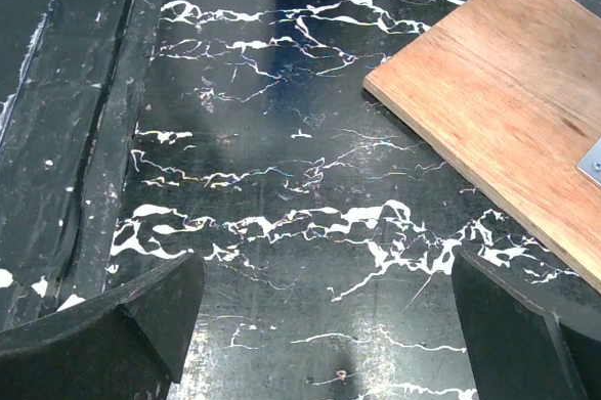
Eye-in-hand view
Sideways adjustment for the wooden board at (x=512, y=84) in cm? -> 15.7 cm to the right
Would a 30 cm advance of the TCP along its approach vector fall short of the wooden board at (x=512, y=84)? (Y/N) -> N
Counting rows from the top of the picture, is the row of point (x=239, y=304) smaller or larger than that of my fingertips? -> larger
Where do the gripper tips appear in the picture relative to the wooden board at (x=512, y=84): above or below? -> below
